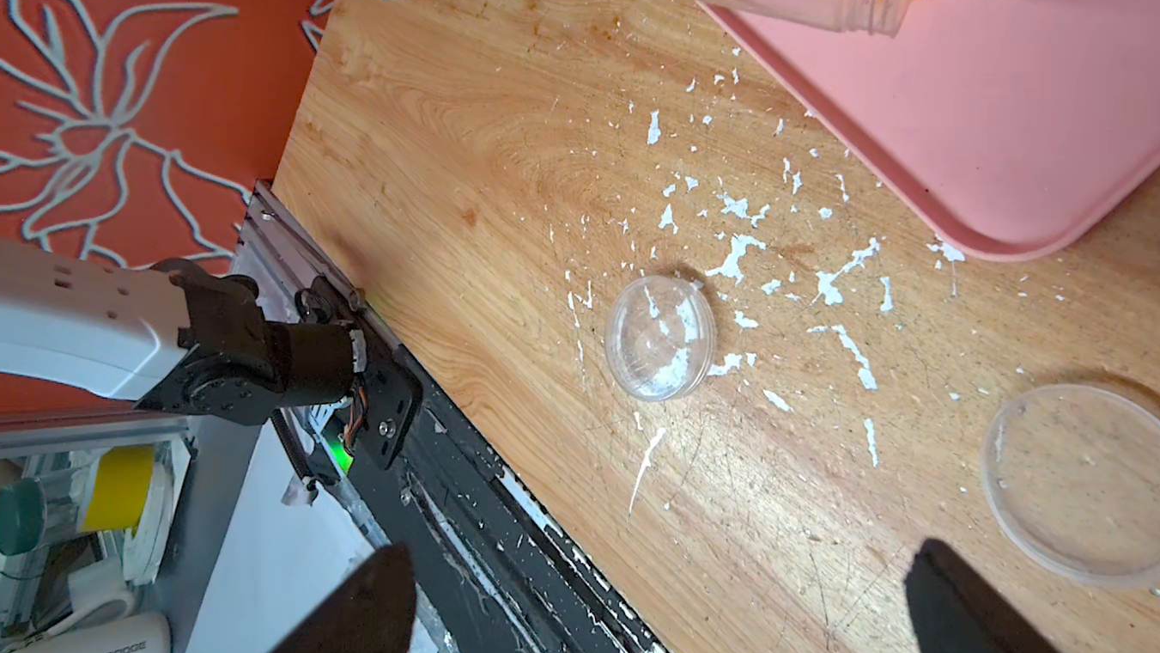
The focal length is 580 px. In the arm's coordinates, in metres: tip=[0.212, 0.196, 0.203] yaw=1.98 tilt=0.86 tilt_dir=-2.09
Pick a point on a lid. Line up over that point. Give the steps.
Lid: pixel (1089, 473)
Going straight down, the gripper lands at: (915, 445)
Offset right in the image ~ 0.061 m
Offset up in the image ~ -0.006 m
Image right, in the arm's axes = (cos(yaw), sin(yaw)) = (cos(1.98), sin(1.98)) = (-0.398, 0.917)
Image up, in the arm's axes = (-sin(yaw), cos(yaw)) = (-0.917, -0.398)
Move = offset right * image right + offset up * image up = 0.061 * (-0.398, 0.917) + (-0.006) * (-0.917, -0.398) = (-0.019, 0.058) m
New position = tip + move = (0.212, 0.196) + (-0.019, 0.058) = (0.193, 0.254) m
Distance to move = sqrt((-0.019)**2 + 0.058**2) = 0.061 m
Already lined up (within 0.02 m)? 0.061 >= 0.02, so no
